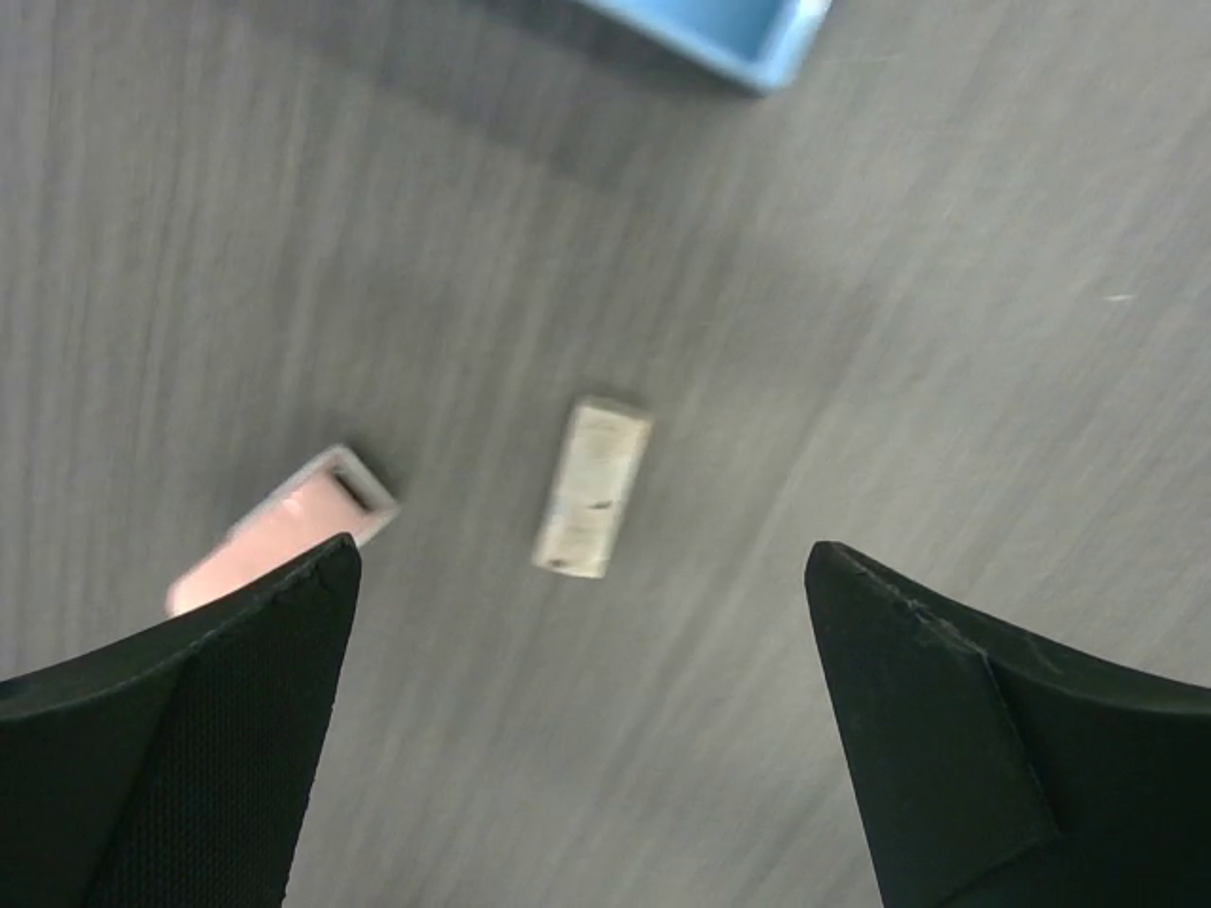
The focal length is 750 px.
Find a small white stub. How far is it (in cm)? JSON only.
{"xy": [608, 434], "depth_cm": 20.9}
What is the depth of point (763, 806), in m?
0.264
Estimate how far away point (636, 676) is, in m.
0.251
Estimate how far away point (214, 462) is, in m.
0.243
